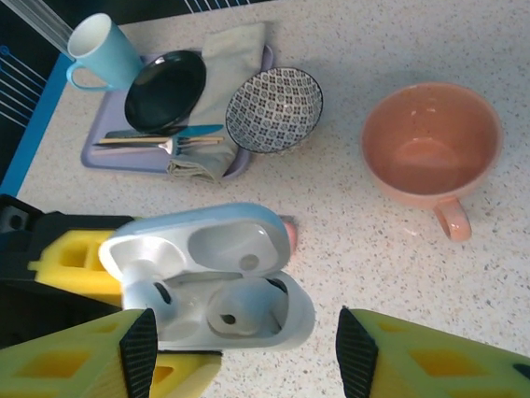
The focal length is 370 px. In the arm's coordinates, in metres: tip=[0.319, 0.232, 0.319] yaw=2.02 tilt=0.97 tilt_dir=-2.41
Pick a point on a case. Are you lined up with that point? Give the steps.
Case: pixel (220, 244)
Going straight down, the gripper lands at: (278, 335)
Offset right in the image ≈ -0.009 m
Offset up in the image ≈ 0.024 m
Image right, in the arm's axes = (cos(yaw), sin(yaw)) = (cos(2.02), sin(2.02)) = (-0.434, 0.901)
Image up, in the arm's axes = (-sin(yaw), cos(yaw)) = (-0.901, -0.434)
Move = offset right × image right + offset up × image up = -0.009 × (-0.434, 0.901) + 0.024 × (-0.901, -0.434) = (-0.018, -0.019) m
Target = tip + move = (0.319, 0.232) + (-0.018, -0.019) = (0.301, 0.213) m
Length of the move = √((-0.018)² + (-0.019)²) = 0.026 m
Lined up (within 0.02 m)? 0.026 ≥ 0.02, so no
